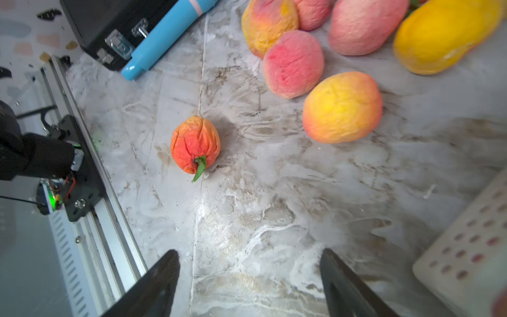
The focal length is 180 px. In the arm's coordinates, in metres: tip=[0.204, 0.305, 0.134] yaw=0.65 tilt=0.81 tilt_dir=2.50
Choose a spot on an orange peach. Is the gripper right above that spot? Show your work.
Orange peach: pixel (342, 109)
Going straight down, the gripper lands at: (280, 237)
Gap right in the image ≈ 0.068 m
Gap up in the image ≈ 0.106 m
Image right, in the arm's axes = (cos(yaw), sin(yaw)) = (cos(0.65), sin(0.65)) = (0.796, 0.605)
Image up, in the arm's axes = (-sin(yaw), cos(yaw)) = (-0.605, 0.796)
Move = gap right × image right + gap up × image up = 0.068 × (0.796, 0.605) + 0.106 × (-0.605, 0.796) = (-0.010, 0.126) m
Goal = tip + move = (0.204, 0.305) + (-0.010, 0.126) = (0.194, 0.431) m
Length of the move = √((-0.010)² + 0.126²) = 0.126 m
Lined up (within 0.02 m)? 0.126 ≥ 0.02, so no
